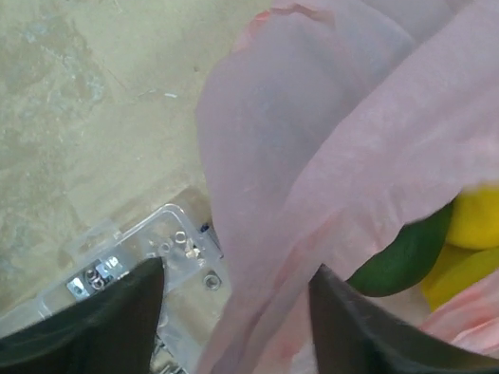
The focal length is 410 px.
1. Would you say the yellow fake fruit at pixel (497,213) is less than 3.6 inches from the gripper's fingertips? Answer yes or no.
No
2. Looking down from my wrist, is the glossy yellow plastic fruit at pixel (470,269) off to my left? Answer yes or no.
No
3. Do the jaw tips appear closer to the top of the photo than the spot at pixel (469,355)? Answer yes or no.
Yes
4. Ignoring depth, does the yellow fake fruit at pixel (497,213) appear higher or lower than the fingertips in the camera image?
Higher
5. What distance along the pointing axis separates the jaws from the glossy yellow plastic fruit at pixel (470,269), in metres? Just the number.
0.068
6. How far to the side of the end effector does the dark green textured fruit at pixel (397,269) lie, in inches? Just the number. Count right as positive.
+3.9
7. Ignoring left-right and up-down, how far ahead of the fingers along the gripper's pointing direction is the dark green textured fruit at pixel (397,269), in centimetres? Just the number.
6.3
